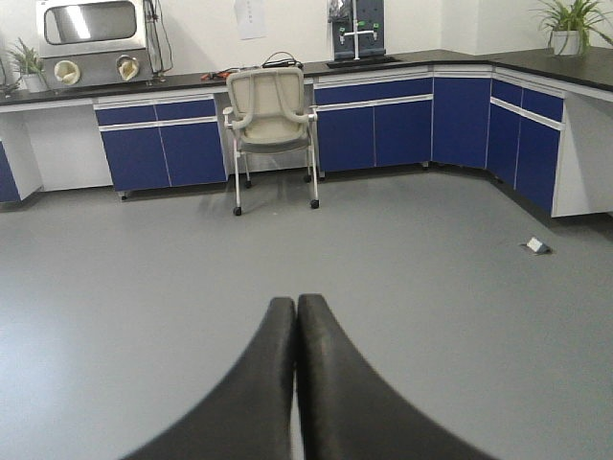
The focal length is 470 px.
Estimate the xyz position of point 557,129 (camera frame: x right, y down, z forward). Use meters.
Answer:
(1.208, -0.367, 2.183)

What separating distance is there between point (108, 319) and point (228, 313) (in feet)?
1.646

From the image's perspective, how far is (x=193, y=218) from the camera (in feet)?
9.492

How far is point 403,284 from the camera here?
1988mm

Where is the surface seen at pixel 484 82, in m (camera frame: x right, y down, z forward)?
(1.138, -0.762, 2.853)

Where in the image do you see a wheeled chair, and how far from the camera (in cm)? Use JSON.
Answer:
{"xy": [270, 115], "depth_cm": 269.4}

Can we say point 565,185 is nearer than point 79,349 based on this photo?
No

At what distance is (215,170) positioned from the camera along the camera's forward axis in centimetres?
324.3

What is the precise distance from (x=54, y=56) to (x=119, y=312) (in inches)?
76.64

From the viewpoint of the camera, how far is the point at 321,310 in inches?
4.21

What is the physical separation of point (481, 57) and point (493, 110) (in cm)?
34.5

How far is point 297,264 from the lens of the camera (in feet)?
7.344

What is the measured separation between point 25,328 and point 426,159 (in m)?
2.553

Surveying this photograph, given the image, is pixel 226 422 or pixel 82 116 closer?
pixel 226 422

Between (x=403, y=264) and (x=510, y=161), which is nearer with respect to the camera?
(x=403, y=264)

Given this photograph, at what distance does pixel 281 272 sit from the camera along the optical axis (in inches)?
85.61

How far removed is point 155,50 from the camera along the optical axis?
3362 mm

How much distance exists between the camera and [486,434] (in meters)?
1.273
